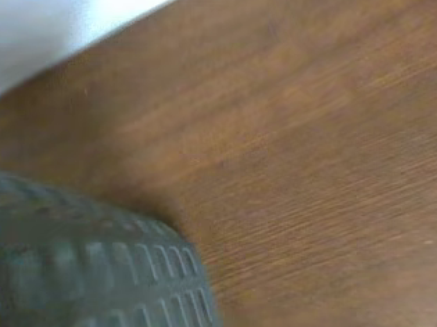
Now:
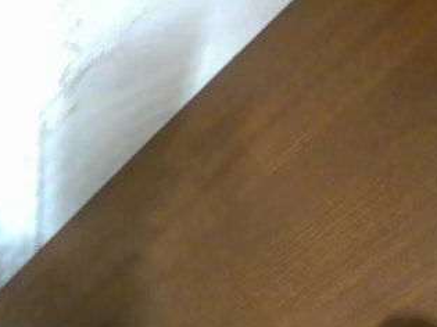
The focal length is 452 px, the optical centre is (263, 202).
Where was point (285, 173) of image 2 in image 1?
out of view
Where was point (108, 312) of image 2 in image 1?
[126, 199]
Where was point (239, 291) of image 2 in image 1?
[343, 219]
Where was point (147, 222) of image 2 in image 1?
[212, 88]
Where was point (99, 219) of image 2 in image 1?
[129, 64]
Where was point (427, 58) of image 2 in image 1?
out of view
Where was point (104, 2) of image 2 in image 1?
out of view
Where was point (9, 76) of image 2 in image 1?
out of view
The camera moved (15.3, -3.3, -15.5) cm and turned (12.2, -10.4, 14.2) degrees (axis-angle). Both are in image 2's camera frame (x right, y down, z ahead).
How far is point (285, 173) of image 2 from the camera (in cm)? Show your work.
Same point in image 1: out of view, so can't triangulate
Depth by eye ≈ 46.3 cm
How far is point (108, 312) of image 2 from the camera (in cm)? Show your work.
Same point in image 1: (126, 199)
Lens distortion: small
Without the rotation = (126, 199) rotated by (-12.2, 10.4, -14.2) degrees = (224, 318)
Disparity in x = 224 - 108 = 116 px
Pixels from centre = 224 - 263 = -39 px
Depth = (focal length · move right - pixels from centre · move ahead) / disparity = (452 · 15.3 - (-39) · (-15.5)) / 116 = (6915.6 - 604.5) / 116 = 6311.1 / 116 = 54.4 cm
